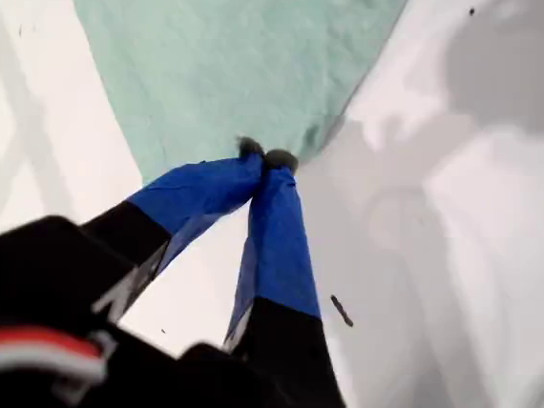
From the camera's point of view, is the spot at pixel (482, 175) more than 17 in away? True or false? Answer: false
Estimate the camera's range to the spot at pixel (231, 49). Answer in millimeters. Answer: 299 mm
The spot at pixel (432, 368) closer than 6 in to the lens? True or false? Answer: false
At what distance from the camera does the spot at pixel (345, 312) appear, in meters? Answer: 0.255 m
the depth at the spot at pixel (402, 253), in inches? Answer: 9.4 in
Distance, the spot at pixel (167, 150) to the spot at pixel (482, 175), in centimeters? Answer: 21.0 cm
